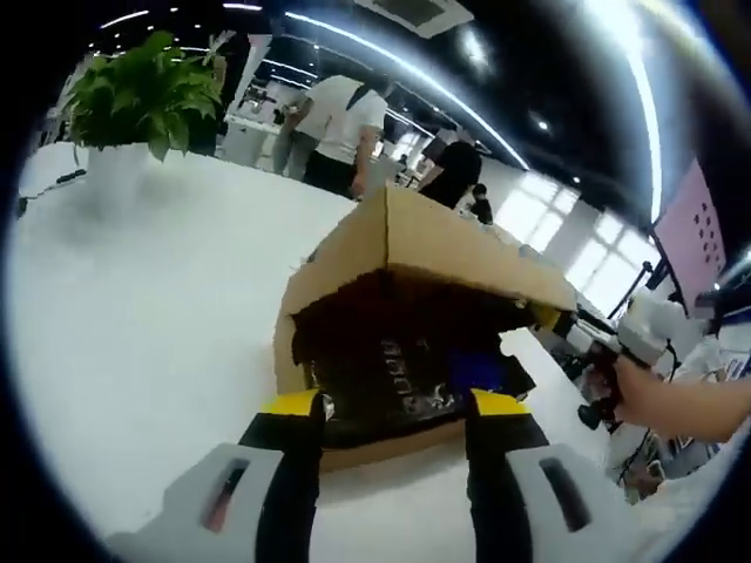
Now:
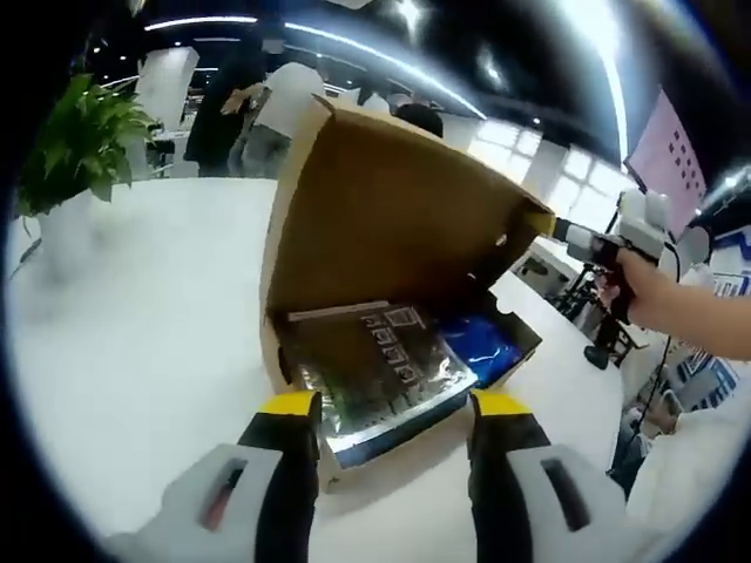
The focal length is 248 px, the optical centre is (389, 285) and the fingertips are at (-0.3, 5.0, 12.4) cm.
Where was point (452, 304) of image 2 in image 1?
[460, 337]
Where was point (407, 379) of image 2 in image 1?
[403, 391]
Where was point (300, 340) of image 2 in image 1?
[313, 340]
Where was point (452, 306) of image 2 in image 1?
[459, 339]
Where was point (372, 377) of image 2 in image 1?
[372, 382]
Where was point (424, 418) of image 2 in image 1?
[415, 424]
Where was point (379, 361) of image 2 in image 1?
[381, 371]
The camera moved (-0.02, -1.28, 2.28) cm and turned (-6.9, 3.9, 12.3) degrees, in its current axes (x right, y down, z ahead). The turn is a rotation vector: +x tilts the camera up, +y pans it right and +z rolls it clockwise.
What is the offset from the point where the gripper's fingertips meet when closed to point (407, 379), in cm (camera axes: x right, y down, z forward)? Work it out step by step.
In image 1: (403, 391)
Lens distortion: too large to triangulate
Estimated depth ≈ 19.8 cm
Right of the camera ≈ 1.5 cm
Down from the camera ≈ 7.9 cm
Offset = (right, down, depth) − fingertips = (1.5, 7.9, 19.8) − (-0.3, 5.0, 12.4) = (1.8, 2.9, 7.4) cm
Is that point where the fingertips would close? no
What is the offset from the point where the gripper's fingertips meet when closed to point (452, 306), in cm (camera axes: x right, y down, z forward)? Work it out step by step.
In image 1: (459, 339)
Lens distortion: too large to triangulate
Estimated depth ≈ 32.2 cm
Right of the camera ≈ 8.4 cm
Down from the camera ≈ 2.8 cm
Offset = (right, down, depth) − fingertips = (8.4, 2.8, 32.2) − (-0.3, 5.0, 12.4) = (8.7, -2.2, 19.8) cm
Is that point where the fingertips would close? no
